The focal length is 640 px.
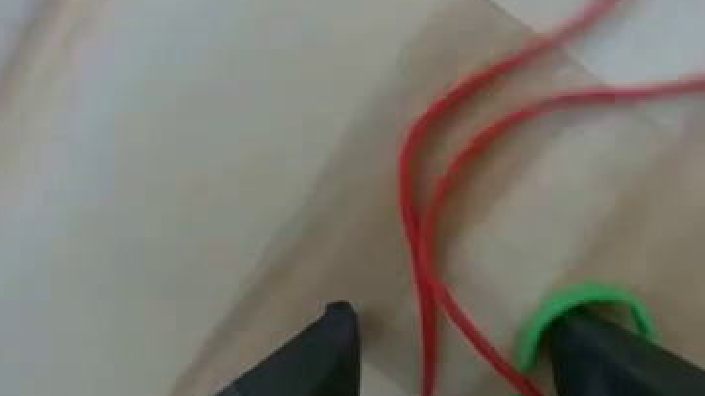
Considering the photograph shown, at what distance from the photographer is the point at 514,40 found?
10.4 cm

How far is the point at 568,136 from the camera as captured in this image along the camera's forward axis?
105 millimetres

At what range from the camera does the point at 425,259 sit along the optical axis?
0.11m

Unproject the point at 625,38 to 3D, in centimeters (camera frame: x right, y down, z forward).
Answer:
(4.5, -2.6, 10.2)

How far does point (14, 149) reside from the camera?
0.12m

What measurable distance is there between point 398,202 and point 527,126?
0.083ft

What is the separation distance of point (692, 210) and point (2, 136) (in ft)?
0.40

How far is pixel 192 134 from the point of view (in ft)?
0.37

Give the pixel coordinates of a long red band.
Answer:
[441, 191]

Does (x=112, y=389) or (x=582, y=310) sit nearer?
(x=582, y=310)

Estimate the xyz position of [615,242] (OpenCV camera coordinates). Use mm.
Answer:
(45, 8, 106)

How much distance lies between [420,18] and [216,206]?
4.8cm

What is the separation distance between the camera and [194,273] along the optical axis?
0.12m

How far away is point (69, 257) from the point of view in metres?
0.12

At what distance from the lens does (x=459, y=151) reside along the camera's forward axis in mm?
107

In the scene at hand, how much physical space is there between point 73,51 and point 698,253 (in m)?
0.11
